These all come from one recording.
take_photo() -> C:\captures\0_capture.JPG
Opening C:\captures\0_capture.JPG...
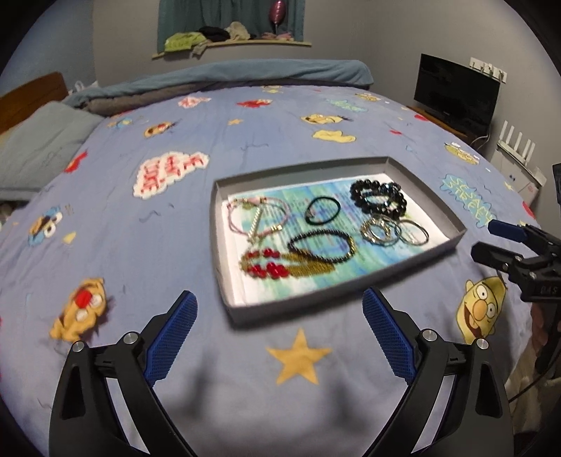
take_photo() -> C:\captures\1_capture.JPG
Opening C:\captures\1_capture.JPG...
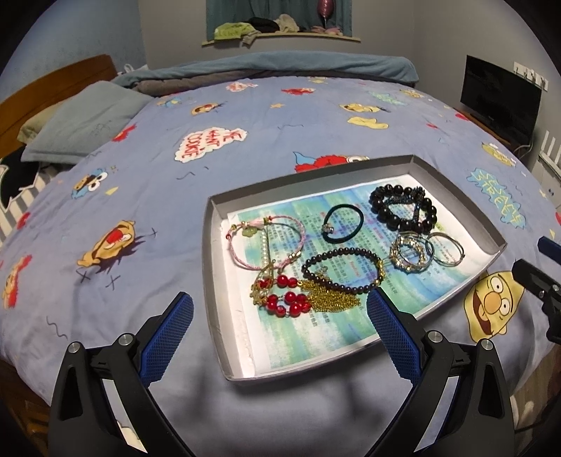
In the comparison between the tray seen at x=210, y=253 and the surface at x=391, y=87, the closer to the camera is the tray seen at x=210, y=253.
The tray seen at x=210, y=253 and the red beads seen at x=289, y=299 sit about 0.08 metres from each other.
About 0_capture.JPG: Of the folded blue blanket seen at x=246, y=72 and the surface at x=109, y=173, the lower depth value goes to the surface at x=109, y=173.
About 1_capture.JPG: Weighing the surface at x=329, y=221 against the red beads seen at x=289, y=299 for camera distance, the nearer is the red beads seen at x=289, y=299.
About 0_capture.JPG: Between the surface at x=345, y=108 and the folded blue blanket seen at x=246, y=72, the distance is 0.63 metres.
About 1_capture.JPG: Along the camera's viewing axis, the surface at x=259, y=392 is 0.14 metres out.
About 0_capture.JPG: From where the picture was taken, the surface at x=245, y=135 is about 0.46 metres away.
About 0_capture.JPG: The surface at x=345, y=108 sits 0.65 metres from the camera.
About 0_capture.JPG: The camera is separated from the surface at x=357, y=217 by 0.27 metres.
